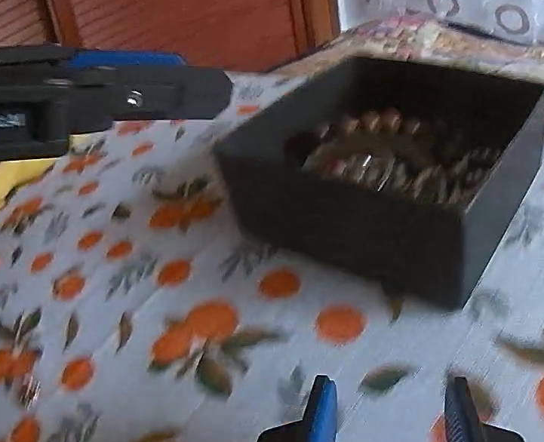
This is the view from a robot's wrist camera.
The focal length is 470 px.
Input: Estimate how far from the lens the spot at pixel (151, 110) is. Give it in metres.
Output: Around 0.143 m
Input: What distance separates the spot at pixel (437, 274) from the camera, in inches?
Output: Around 6.7 in
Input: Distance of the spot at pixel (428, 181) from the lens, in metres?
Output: Around 0.218 m
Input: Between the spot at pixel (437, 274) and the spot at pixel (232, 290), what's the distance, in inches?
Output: Around 3.9 in
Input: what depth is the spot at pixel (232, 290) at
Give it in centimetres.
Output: Around 22.3 cm
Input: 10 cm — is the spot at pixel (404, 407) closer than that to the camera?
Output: No
